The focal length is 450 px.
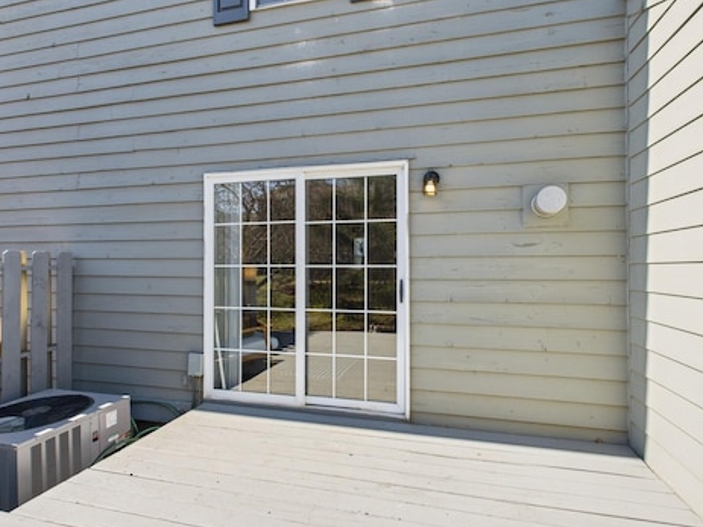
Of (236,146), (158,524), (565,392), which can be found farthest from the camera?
(236,146)

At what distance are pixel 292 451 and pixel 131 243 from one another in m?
2.23

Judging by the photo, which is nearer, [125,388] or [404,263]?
[404,263]

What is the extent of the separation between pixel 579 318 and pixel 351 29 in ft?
8.07

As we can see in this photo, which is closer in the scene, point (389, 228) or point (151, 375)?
point (389, 228)

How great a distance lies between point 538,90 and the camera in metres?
2.81

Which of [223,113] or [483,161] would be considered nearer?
[483,161]

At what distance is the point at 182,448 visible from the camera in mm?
2683

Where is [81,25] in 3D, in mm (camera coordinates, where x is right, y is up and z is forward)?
(-2362, 2081, 3900)

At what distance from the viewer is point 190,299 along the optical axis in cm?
354

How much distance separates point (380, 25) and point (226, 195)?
166cm

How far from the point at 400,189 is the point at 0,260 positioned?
2929mm

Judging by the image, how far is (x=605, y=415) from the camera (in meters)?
2.70

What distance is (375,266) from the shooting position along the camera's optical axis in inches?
123

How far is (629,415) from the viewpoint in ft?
8.73

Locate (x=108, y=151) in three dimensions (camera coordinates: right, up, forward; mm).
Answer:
(-2063, 953, 3786)

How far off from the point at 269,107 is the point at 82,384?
9.39ft

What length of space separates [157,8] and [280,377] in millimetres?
3150

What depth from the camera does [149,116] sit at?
145 inches

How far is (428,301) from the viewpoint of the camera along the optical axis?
299cm

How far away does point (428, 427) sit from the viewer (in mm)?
2966

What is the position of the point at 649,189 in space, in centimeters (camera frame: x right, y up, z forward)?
(159, 40, 241)

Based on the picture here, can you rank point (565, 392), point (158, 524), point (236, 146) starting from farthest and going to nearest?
point (236, 146) → point (565, 392) → point (158, 524)
